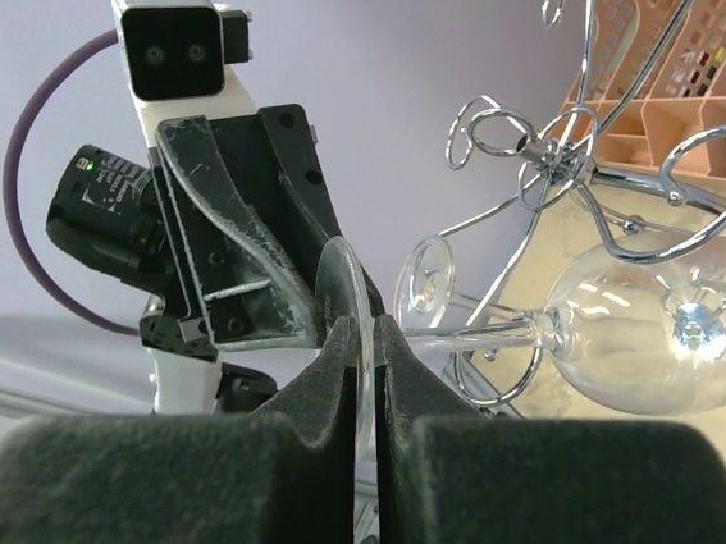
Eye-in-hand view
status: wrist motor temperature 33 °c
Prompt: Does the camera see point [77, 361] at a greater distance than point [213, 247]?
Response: yes

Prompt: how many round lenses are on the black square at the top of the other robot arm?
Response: two

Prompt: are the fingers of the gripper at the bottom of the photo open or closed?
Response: closed on the glass's base

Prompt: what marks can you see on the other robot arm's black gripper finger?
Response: it has pale scuffs and scratches, mostly along its edges.

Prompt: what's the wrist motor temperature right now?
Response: the wrist motor is at 33 °c.

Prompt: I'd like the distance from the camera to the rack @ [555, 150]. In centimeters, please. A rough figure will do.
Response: About 25 centimeters.

